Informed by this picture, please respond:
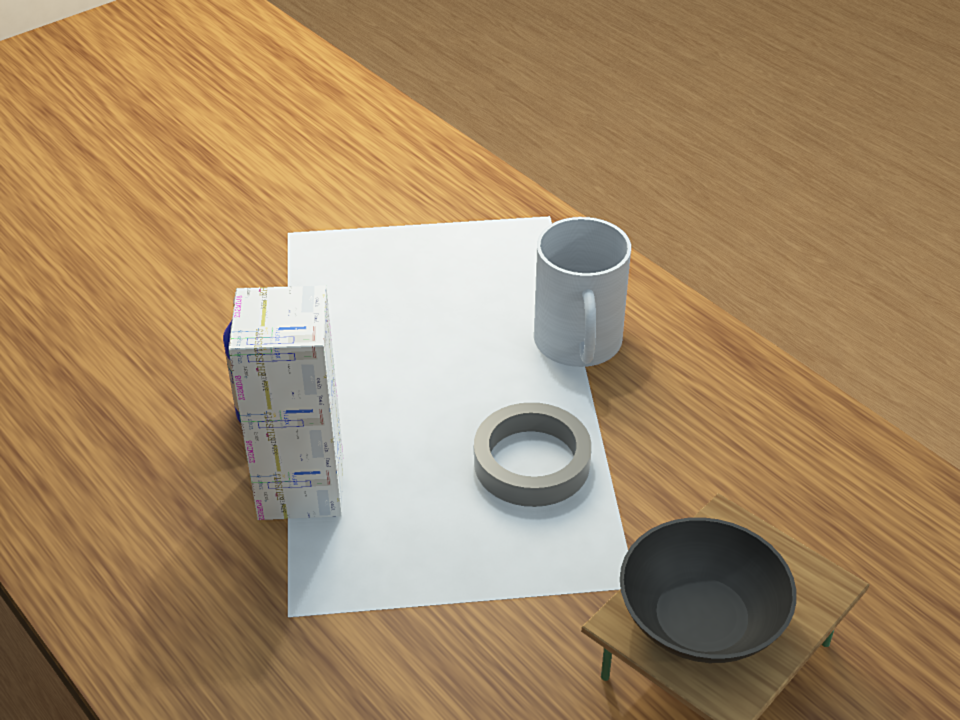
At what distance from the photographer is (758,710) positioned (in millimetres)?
933

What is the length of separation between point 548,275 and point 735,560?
1.118 feet

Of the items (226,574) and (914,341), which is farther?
(914,341)

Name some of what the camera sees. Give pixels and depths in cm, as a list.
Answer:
- box (288,400): 105.4 cm
- mug (581,301): 123.1 cm

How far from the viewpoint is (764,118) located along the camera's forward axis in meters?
2.786

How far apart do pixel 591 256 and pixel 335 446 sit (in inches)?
13.40

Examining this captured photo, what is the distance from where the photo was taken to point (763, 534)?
1.047 m

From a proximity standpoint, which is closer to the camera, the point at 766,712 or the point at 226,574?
the point at 766,712

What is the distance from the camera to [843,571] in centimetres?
102.1

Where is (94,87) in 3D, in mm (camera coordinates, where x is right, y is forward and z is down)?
(-466, 1648, -329)

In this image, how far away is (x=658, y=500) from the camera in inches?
45.85

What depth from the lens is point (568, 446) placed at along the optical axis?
1.209 meters

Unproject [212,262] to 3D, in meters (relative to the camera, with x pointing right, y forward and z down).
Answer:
(-0.275, 1.401, -0.100)

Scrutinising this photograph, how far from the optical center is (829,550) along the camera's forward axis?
112.5 centimetres

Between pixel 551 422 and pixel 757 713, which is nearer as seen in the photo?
pixel 757 713

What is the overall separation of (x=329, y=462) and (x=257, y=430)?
67mm

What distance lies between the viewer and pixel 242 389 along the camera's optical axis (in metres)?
1.043

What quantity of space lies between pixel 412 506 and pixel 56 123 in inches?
28.84
